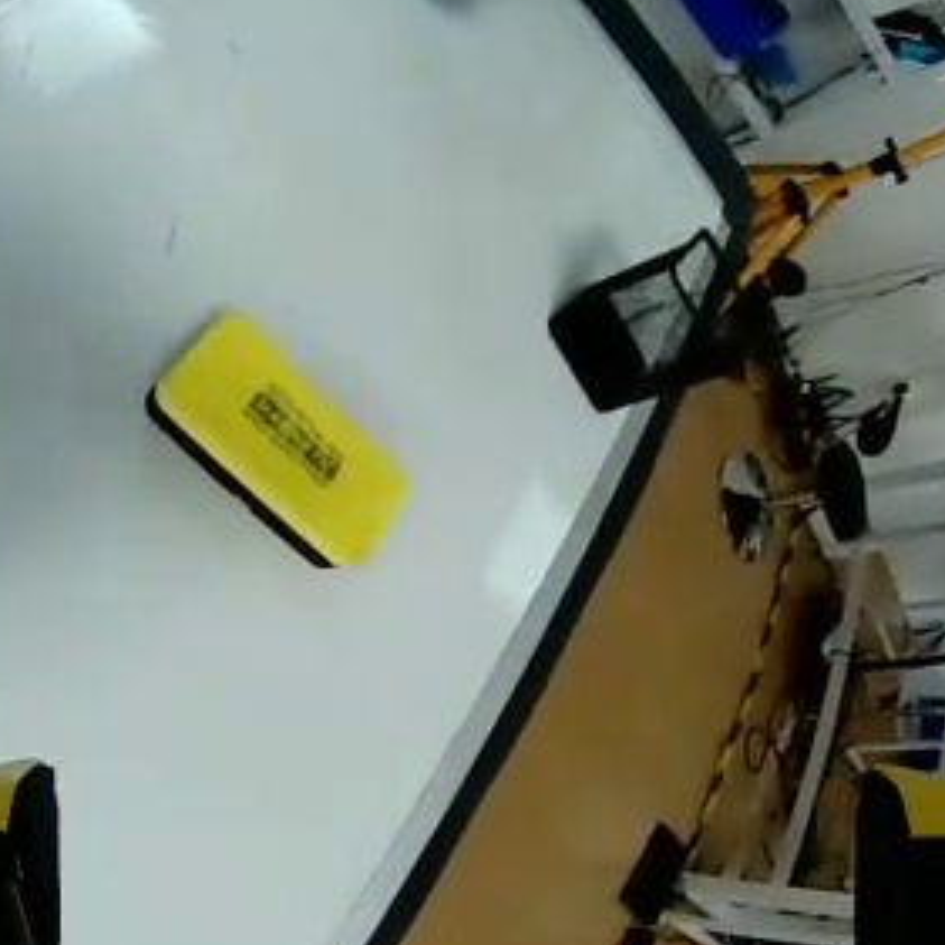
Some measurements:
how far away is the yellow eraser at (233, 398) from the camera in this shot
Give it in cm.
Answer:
26.3
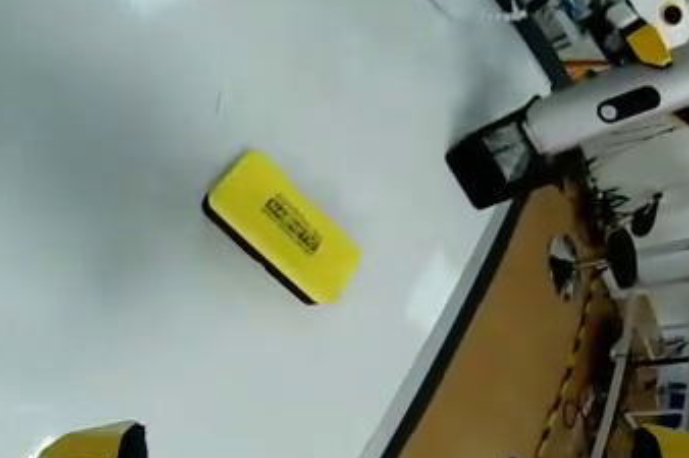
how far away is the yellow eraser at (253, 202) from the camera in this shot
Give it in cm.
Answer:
26.1
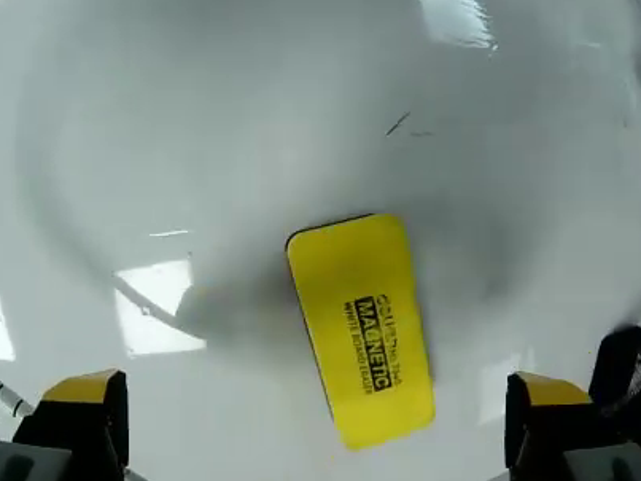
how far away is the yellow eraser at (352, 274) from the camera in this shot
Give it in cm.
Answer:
13.6
